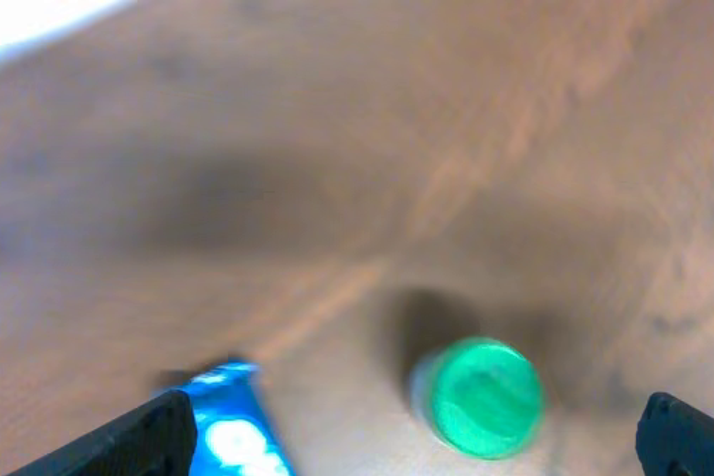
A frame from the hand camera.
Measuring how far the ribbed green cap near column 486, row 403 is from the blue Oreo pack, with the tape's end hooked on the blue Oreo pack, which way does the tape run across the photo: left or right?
right
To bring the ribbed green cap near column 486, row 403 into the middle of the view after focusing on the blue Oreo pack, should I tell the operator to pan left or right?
right
